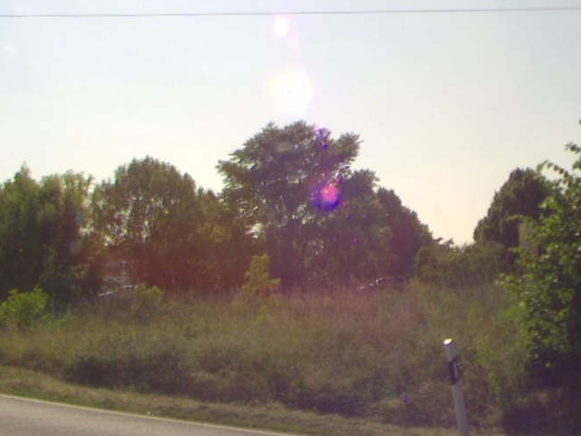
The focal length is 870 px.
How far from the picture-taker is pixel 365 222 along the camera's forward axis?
160 feet

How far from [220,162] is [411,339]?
33807 millimetres

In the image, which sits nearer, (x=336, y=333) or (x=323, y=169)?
(x=336, y=333)

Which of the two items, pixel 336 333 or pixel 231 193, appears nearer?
pixel 336 333

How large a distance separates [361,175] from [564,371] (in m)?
37.9

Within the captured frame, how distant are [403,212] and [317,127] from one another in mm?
31439

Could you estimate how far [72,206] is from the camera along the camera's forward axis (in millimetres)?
45240

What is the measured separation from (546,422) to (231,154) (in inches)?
1585

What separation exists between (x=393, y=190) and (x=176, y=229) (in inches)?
1361

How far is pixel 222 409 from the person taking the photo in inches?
427

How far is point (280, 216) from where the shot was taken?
48.1m

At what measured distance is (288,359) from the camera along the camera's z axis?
13.7 meters

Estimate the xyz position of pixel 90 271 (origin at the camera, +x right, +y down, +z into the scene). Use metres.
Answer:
(-10.40, 2.73, 46.62)

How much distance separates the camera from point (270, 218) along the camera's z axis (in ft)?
158

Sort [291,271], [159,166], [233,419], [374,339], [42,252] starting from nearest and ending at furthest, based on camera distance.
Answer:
1. [233,419]
2. [374,339]
3. [42,252]
4. [291,271]
5. [159,166]

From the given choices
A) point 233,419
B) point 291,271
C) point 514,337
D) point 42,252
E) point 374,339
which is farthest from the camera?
point 291,271

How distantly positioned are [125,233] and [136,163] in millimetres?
5194

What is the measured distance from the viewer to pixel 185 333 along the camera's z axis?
54.3 ft

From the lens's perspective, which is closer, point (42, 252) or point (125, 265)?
point (42, 252)

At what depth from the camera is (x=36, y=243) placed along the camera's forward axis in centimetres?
4563

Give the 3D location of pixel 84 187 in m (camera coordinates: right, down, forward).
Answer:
(-11.13, -1.57, 48.84)

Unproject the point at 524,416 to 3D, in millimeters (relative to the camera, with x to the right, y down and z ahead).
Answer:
(2980, 2412, 10671)

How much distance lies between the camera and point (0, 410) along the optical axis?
1133cm
